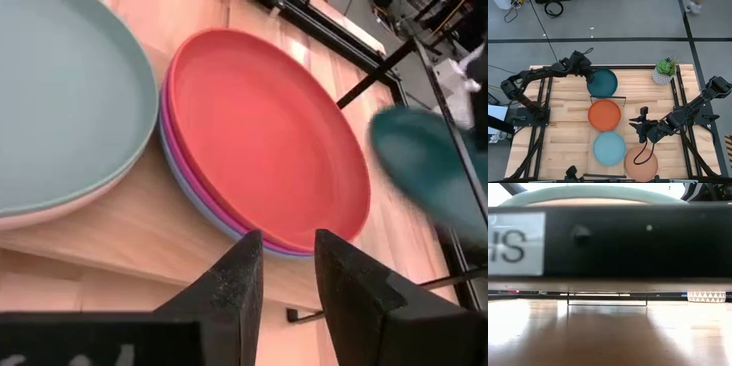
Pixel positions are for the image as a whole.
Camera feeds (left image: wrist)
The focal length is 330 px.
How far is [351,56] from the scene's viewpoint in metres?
0.642

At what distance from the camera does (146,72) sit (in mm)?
261

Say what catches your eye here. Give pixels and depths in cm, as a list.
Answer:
- long wooden shelf [71, 249]: 18.4 cm

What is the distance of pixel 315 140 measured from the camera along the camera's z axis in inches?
13.02

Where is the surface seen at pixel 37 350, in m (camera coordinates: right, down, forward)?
(-0.023, 0.019, 0.038)

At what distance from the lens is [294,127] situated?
1.066ft

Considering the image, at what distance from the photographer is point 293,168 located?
0.296 metres

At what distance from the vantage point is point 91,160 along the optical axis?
0.213m

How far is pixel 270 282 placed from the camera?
0.239 metres

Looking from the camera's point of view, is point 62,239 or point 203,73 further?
point 203,73

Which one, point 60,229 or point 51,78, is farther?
point 51,78

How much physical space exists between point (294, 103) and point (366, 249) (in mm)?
194

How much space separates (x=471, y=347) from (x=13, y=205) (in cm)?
20.3

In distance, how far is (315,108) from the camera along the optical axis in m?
0.340

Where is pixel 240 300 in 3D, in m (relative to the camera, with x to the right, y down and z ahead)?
(-0.001, 0.022, 0.063)

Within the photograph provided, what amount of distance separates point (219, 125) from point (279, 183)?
2.73 inches

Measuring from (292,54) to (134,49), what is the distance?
0.327 meters

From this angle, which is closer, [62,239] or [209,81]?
[62,239]
